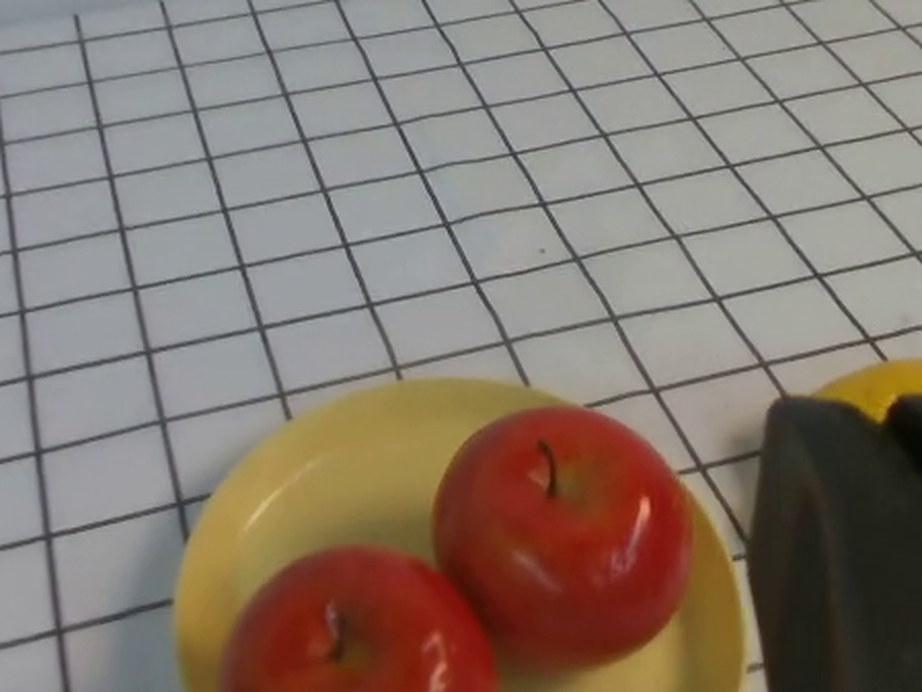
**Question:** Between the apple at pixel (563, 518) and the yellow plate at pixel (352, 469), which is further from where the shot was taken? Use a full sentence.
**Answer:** Between the yellow plate at pixel (352, 469) and the apple at pixel (563, 518), the greater distance from the camera belongs to the yellow plate.

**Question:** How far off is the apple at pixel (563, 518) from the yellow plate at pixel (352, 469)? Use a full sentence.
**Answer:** In the real scene, the yellow plate at pixel (352, 469) and the apple at pixel (563, 518) are separated by 12.0 centimeters, point to point.

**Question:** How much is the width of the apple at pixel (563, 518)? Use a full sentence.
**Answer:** Width-wise, the apple at pixel (563, 518) comes in at 7.5 centimeters.

